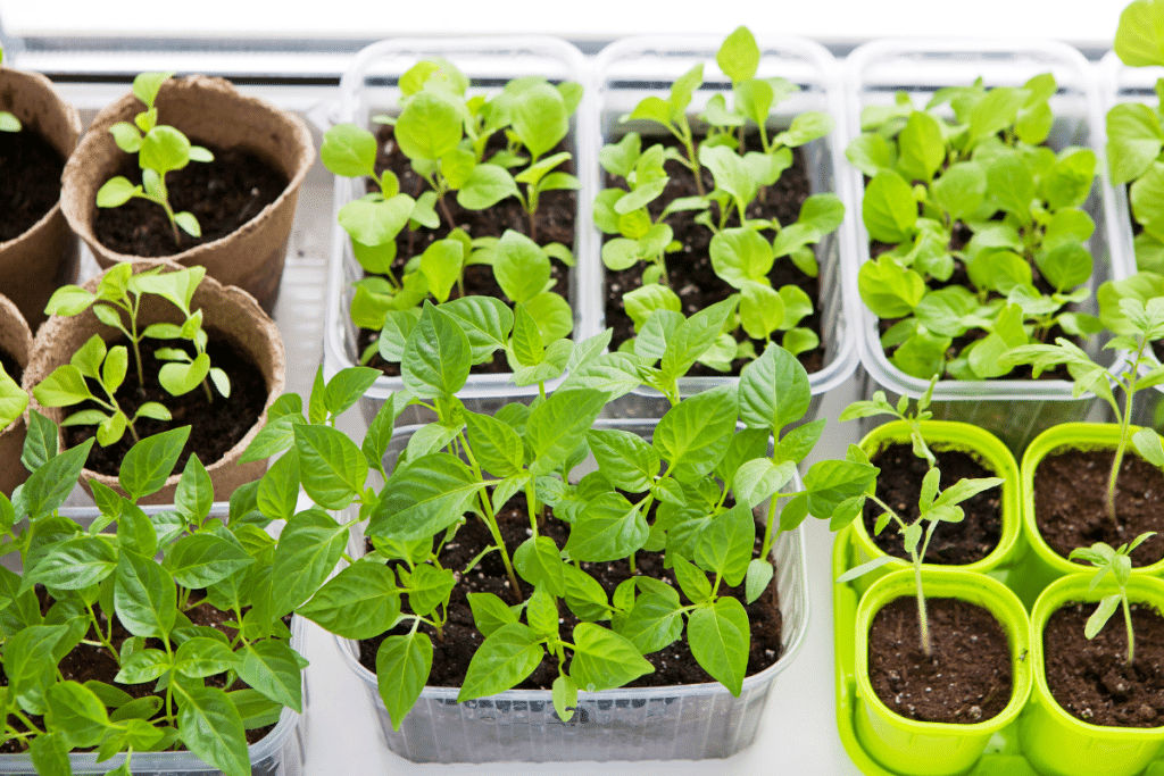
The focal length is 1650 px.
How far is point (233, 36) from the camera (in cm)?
75.1
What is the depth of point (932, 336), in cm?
63.5
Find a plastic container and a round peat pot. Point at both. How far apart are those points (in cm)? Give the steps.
Plastic container: pixel (598, 710), depth ≈ 57.9 cm
Round peat pot: pixel (155, 308), depth ≈ 65.9 cm
Difference in the image plane ≈ 22.8 cm
Depth difference = 65.9 - 57.9 = 8.0 cm
Straight-line distance = sqrt(difference in the image plane^2 + depth difference^2) = sqrt(22.8^2 + 8.0^2) = 24.2 cm
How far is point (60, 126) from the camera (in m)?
0.696
